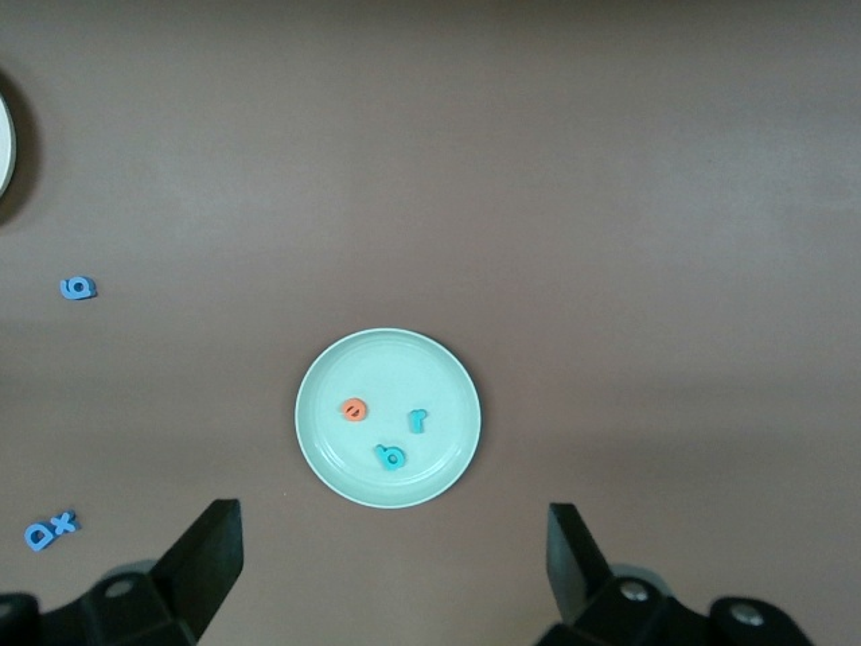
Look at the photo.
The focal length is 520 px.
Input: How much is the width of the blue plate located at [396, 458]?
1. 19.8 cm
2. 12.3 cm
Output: 1. 19.8 cm
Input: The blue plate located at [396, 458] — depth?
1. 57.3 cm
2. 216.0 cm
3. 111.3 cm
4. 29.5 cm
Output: 1. 57.3 cm
